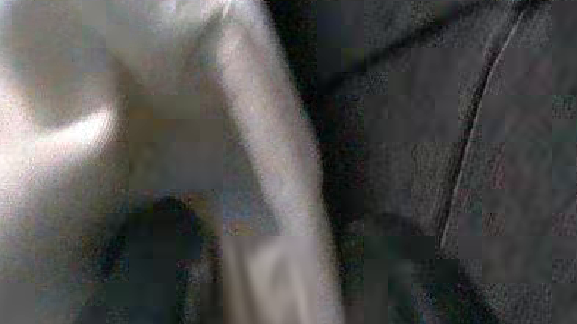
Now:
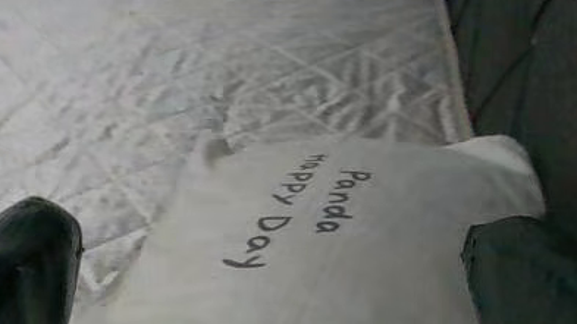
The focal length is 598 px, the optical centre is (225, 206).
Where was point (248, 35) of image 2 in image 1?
out of view
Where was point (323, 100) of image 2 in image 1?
out of view
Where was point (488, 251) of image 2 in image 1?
on the gripper
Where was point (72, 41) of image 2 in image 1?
out of view
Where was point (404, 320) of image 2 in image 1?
out of view
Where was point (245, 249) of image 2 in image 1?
out of view
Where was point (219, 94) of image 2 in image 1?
out of view
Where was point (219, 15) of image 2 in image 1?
out of view
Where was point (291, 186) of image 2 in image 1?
out of view
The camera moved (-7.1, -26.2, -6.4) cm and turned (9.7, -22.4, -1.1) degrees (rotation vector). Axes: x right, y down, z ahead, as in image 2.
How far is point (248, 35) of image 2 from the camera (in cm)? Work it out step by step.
In image 1: out of view, so can't triangulate
Depth ≈ 103.4 cm
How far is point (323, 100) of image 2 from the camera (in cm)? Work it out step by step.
In image 1: out of view, so can't triangulate
Depth ≈ 85.6 cm
